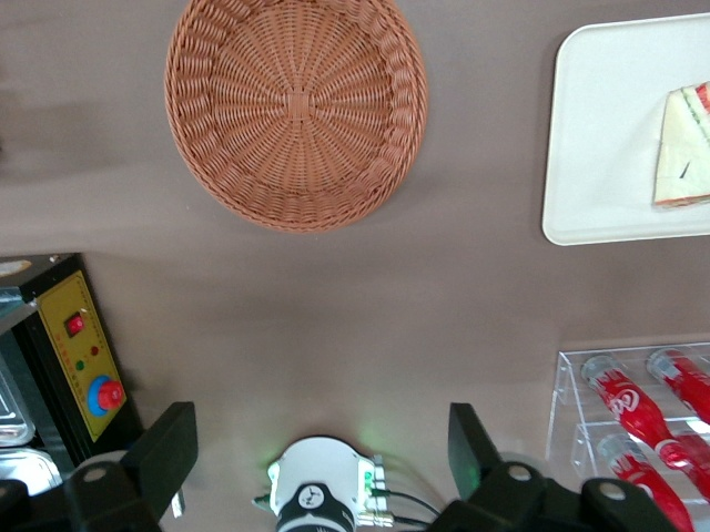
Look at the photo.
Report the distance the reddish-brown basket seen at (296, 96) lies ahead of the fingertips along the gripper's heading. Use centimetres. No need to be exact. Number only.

39

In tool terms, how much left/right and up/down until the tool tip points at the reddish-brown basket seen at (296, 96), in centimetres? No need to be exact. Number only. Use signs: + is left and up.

(+6, +20)

